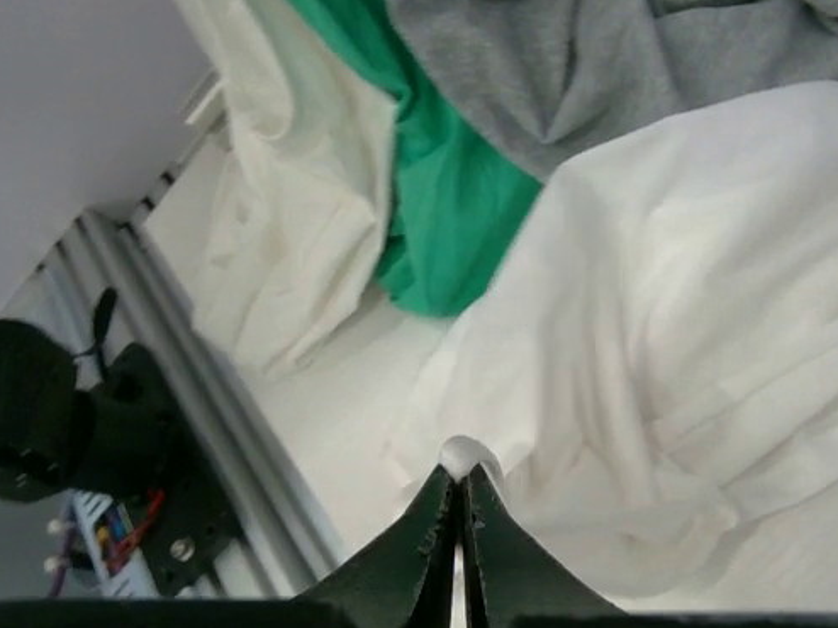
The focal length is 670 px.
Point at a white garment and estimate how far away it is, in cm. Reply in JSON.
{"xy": [731, 301], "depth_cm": 28.1}
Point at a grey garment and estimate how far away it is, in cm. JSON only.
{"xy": [558, 63], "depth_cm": 29.7}
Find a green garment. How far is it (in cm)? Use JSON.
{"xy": [463, 199], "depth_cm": 32.6}
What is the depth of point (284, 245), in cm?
39.2
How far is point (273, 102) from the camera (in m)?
0.33
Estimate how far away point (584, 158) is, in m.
0.28
